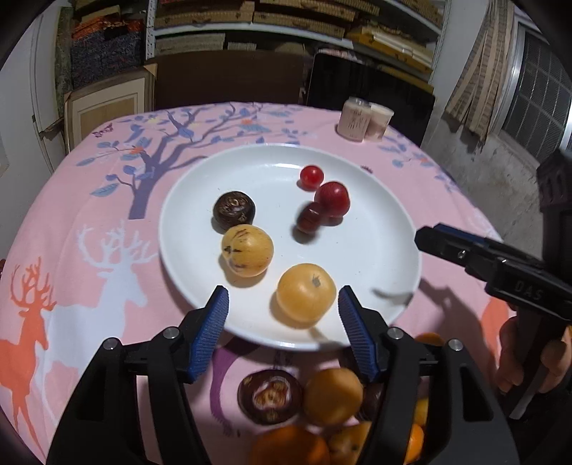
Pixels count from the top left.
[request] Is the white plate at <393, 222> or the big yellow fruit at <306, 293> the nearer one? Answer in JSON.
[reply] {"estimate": "big yellow fruit"}
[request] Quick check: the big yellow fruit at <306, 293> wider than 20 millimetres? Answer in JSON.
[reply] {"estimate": true}
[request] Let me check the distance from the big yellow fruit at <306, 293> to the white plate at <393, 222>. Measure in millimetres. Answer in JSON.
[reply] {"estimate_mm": 155}
